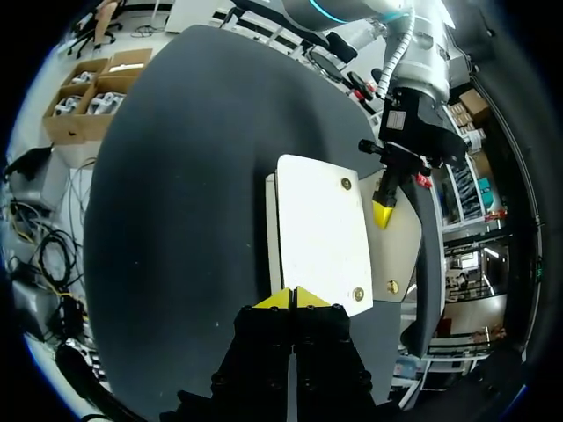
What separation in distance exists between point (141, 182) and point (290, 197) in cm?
17.1

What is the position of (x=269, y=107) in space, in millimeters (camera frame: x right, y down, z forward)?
(-41, -203, 296)

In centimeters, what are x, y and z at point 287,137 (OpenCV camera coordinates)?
(-0.8, -14.2, 30.6)

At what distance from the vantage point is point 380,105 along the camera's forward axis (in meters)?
2.948

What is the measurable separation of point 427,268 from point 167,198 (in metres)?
1.153

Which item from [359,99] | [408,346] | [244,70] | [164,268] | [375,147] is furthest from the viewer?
[359,99]

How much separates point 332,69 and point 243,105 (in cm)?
147.8

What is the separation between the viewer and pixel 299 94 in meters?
0.369

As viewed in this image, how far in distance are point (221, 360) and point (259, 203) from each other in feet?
0.681

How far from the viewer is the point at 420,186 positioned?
1.046 m

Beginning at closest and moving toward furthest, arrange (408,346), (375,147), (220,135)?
1. (375,147)
2. (220,135)
3. (408,346)

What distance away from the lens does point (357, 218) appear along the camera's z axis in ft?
0.792

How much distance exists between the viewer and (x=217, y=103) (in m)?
0.230

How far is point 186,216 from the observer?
18.0 centimetres

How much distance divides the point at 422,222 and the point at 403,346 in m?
0.800

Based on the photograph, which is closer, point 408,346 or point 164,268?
point 164,268

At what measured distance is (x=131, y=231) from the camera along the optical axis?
13.7 cm

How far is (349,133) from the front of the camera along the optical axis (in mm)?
474

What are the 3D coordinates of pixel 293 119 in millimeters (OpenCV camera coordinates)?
(3, -195, 329)

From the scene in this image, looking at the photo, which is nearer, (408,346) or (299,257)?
(299,257)

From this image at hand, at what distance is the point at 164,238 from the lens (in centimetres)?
16.0

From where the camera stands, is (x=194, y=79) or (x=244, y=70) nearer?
(x=194, y=79)

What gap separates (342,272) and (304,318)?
143 millimetres
